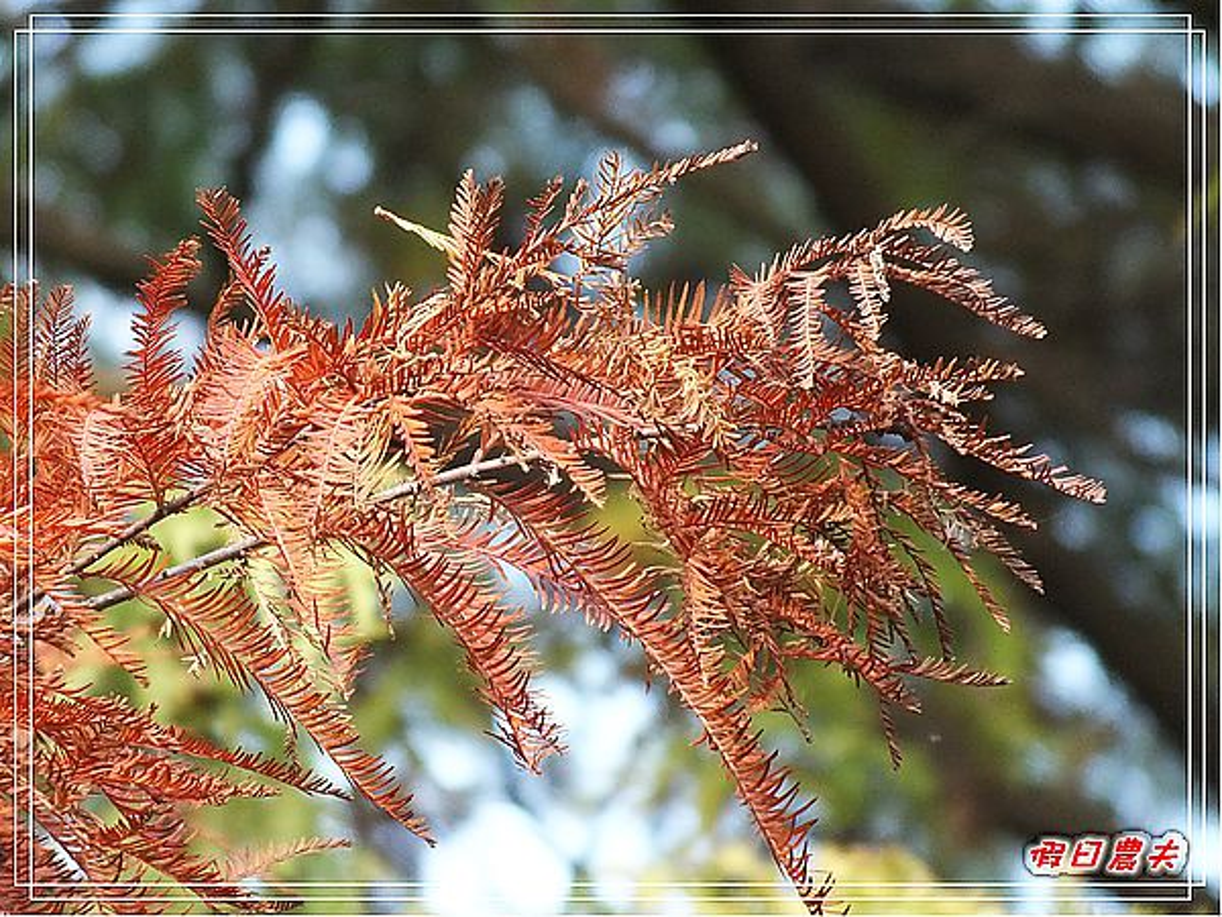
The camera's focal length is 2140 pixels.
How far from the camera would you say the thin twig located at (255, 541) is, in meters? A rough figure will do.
About 0.57 m from the camera.
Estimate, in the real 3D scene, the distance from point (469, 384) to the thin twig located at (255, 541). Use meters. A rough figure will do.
approx 0.07 m
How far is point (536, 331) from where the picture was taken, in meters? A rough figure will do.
0.56 m.
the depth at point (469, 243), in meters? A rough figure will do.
0.57 m, roughly.
